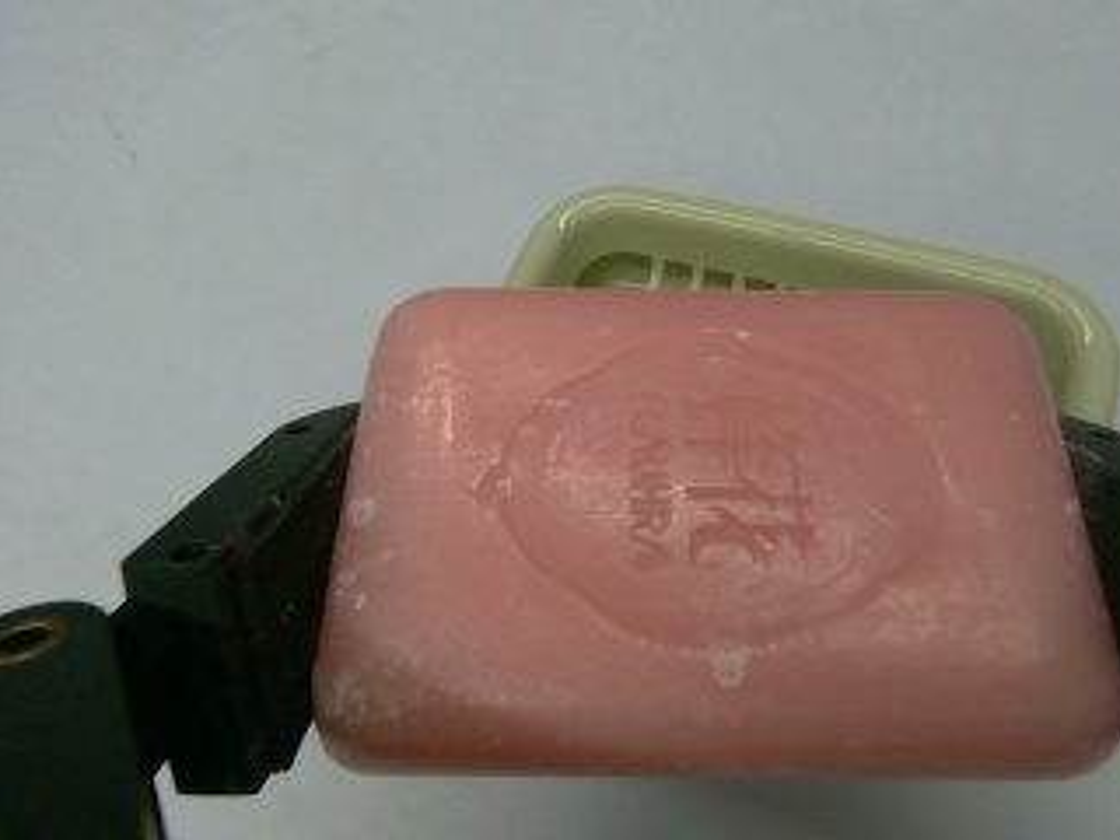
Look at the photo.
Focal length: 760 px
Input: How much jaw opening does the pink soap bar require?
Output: The pink soap bar: about 47 mm.
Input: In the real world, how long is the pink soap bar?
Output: I'd put the pink soap bar at 71 mm.
